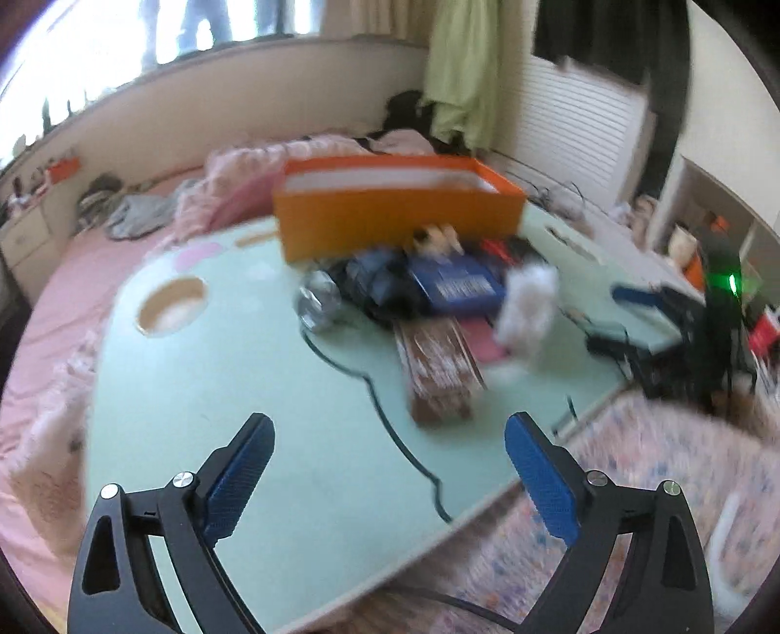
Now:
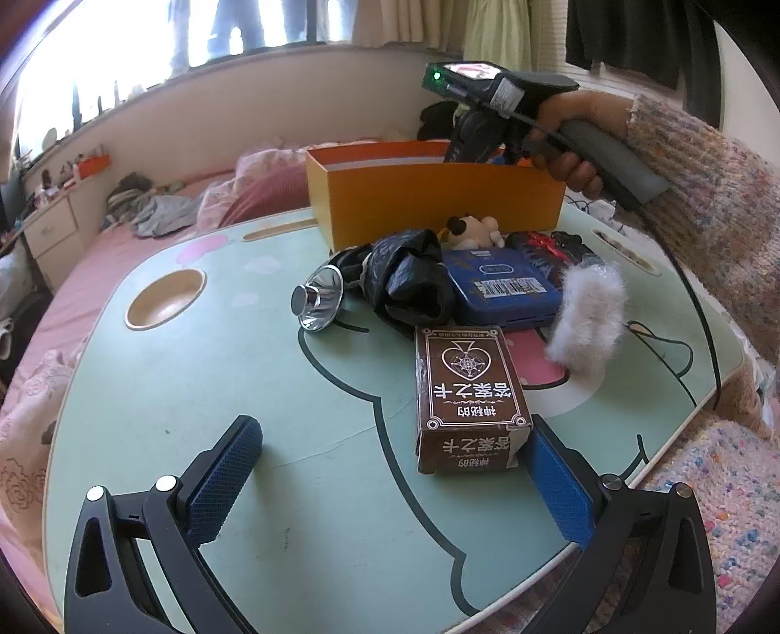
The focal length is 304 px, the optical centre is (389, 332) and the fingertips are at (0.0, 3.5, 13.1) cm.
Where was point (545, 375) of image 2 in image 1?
[493, 352]
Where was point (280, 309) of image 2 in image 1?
[283, 311]
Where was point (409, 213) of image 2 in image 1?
[380, 225]
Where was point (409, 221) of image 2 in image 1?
[380, 231]
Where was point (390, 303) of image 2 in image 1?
[375, 307]
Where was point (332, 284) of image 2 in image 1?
[327, 291]
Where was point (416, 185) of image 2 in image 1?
[385, 202]
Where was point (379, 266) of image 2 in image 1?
[365, 281]
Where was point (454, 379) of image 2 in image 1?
[429, 361]
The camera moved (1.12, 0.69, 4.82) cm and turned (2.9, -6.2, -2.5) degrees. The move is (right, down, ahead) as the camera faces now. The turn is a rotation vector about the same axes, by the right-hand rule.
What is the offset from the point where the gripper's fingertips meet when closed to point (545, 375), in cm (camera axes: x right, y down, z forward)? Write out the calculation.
In image 1: (493, 352)
Lens distortion: too large to triangulate
Depth by eye ≈ 13.6 cm
Right of the camera ≈ 7.8 cm
Down from the camera ≈ 2.1 cm
From the fingertips = (right, down, depth) − fingertips = (7.8, 2.1, 13.6) − (0.0, 3.5, 13.1) = (7.8, -1.4, 0.5) cm
If I closed now, would that point be between the fingertips? no
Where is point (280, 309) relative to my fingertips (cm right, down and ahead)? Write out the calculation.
In image 1: (283, 311)
Lens distortion: small
With the camera's turn undone = (283, 311) rotated by (-2.9, 6.2, 2.5) degrees = (320, 323)
Parallax in x = 320 − 280 = 40 px
Pixels from centre = 320 − 389 = -69 px
Depth = (focal length × move right − pixels from centre × move ahead) / parallax = (304 × 1.12 − (-69) × 4.82) / 40 = (340.48 − (-332.58)) / 40 = 673.06 / 40 = 16.8 cm
Right of the camera ≈ -6.4 cm
Down from the camera ≈ -1.3 cm
From the fingertips = (right, down, depth) − fingertips = (-6.4, -1.3, 16.8) − (0.0, 3.5, 13.1) = (-6.4, -4.8, 3.7) cm
If I closed now, would that point be between the fingertips? no
